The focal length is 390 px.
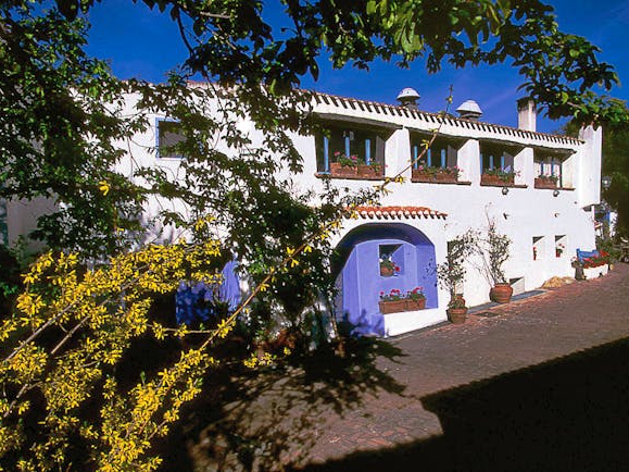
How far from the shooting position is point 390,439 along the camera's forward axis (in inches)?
191

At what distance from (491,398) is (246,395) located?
3.89 meters

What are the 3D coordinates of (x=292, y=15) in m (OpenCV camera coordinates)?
(-0.18, -1.80, 3.17)

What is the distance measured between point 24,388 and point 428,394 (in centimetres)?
561

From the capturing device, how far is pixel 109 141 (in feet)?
15.1

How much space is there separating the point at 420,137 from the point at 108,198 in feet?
32.9

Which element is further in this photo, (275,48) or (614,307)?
(614,307)

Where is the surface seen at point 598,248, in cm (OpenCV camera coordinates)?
(1500, 67, 2066)

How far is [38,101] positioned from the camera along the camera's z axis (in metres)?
3.93

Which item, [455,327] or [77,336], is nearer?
[77,336]

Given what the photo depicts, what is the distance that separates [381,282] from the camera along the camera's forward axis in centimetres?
1132

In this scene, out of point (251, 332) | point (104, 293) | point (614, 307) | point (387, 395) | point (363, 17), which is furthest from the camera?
point (614, 307)

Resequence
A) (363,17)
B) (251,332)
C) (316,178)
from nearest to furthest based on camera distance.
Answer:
(363,17) < (251,332) < (316,178)

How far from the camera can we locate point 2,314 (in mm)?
5398

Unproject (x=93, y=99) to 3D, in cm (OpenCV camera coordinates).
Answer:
(-260, -161, 453)

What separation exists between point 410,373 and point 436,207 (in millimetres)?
6485

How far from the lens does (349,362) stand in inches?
317

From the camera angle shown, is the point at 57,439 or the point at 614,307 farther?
the point at 614,307

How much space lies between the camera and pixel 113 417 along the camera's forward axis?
7.39ft

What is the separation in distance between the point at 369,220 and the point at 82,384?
8.21 m

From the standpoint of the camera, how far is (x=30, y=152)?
4.03 metres

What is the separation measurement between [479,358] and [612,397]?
7.94ft

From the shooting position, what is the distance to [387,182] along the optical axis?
2.50 meters
